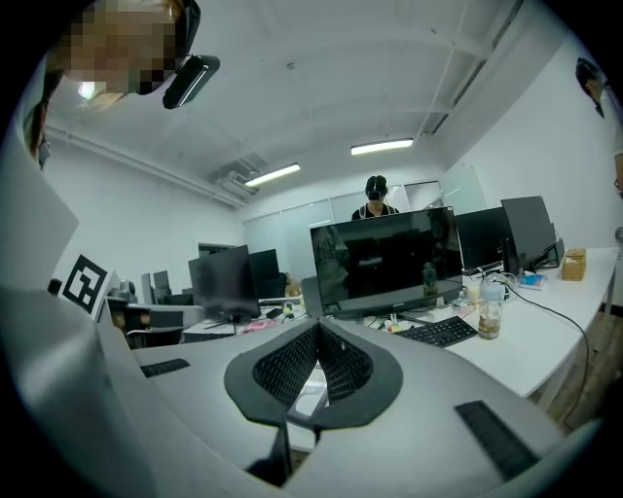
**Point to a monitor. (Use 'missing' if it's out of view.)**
(389, 258)

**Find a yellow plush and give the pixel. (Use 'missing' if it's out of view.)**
missing

